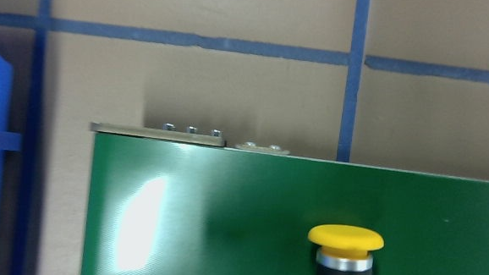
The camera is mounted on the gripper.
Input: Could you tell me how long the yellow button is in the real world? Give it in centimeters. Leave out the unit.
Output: 4.4
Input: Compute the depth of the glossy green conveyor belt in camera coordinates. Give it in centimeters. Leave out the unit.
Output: 23.5
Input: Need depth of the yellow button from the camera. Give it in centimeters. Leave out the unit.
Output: 22.7
